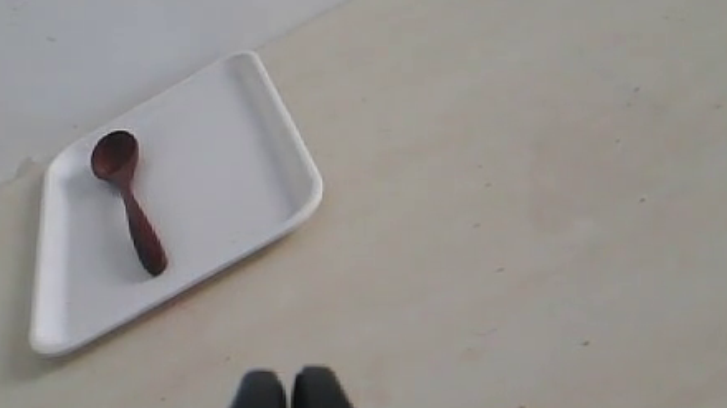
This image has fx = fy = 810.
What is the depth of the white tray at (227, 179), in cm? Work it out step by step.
Physical span ≈ 19.5 cm
Edges: (37, 267), (293, 125)
Span in the image = sqrt((293 - 37)^2 + (267 - 125)^2) = 293 px
Depth = focal length * physical span / span in the image = 810 * 19.5 / 293 = 53.9 cm
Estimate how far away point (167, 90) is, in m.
0.669
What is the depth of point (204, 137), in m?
0.596
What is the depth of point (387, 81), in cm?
54.2
